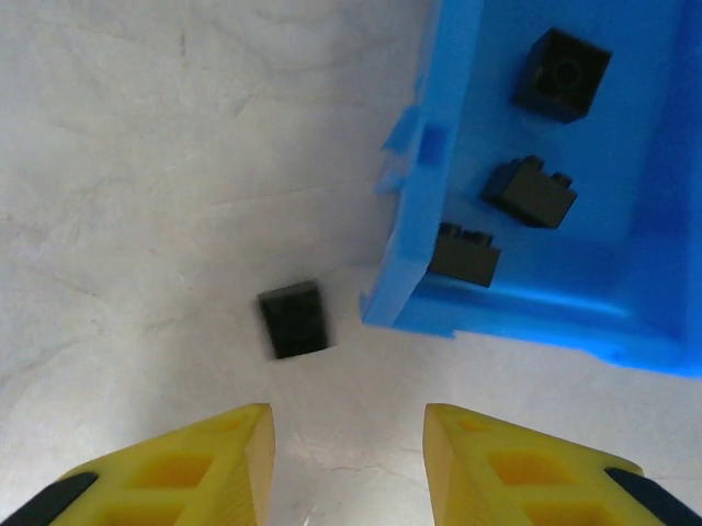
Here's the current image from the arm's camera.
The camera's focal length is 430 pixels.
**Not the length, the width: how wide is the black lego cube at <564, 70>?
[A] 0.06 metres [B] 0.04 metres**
B

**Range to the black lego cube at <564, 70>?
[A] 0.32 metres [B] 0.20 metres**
B

